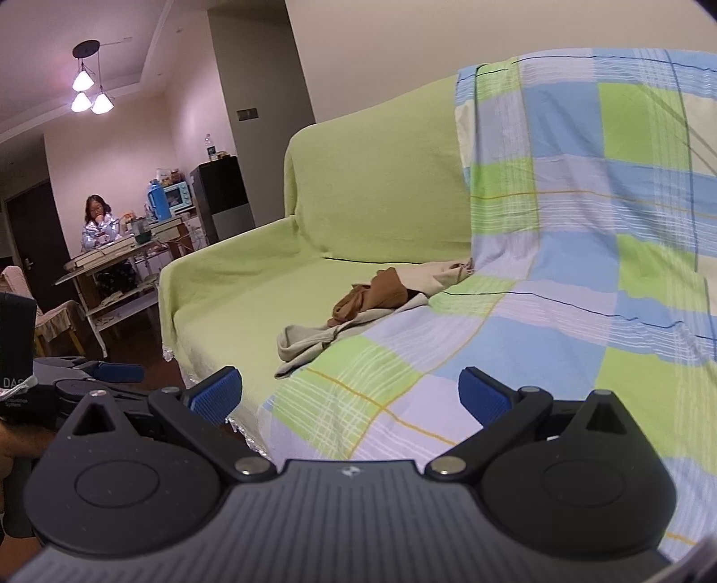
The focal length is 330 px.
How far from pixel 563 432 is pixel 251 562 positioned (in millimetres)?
68

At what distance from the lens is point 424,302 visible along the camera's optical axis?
1.598 ft

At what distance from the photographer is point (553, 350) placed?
30.1 centimetres

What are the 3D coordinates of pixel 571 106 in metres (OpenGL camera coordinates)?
(0.364, 0.302, -0.402)

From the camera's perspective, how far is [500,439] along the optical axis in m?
0.064

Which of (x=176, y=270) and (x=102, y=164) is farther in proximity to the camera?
(x=102, y=164)

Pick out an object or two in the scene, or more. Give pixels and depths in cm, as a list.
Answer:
- crumpled brown garment (372, 298): 53.5 cm
- rumpled beige garment (309, 343): 45.6 cm
- person (97, 224): 261.5 cm
- cluttered table (112, 260): 200.1 cm
- black fridge (222, 197): 236.0 cm

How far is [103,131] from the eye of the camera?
111.93 inches

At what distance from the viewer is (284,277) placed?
3.435 ft

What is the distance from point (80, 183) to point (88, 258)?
167.8cm

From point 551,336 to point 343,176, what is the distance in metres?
0.739

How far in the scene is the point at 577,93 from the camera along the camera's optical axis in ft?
1.264

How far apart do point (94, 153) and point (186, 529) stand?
4.379 m

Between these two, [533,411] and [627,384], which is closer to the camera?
[533,411]

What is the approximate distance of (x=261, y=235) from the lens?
118.1 centimetres

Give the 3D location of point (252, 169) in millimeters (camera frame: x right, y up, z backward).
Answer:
(-707, 859, -2239)

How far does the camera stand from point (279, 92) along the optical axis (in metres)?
2.264
